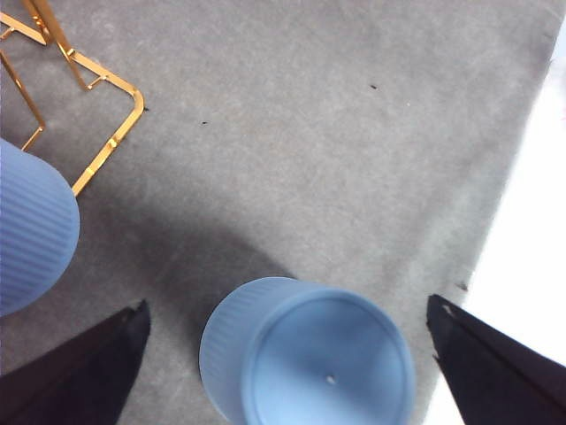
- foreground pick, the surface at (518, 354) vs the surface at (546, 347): The surface at (518, 354).
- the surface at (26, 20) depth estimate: 27 centimeters.
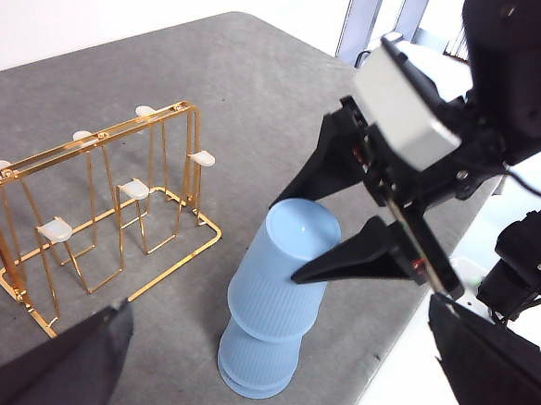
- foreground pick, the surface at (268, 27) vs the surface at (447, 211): The surface at (447, 211).
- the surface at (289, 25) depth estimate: 145 centimeters.
